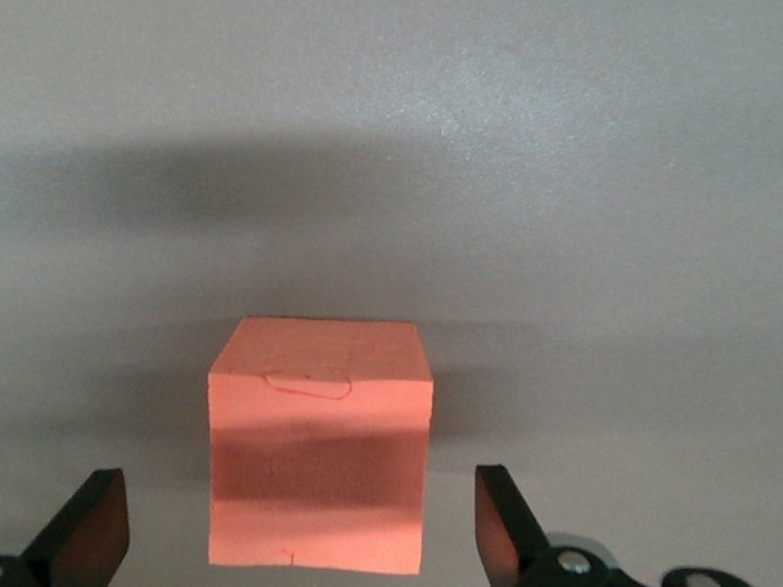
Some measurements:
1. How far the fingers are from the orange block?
Approx. 2.0 cm
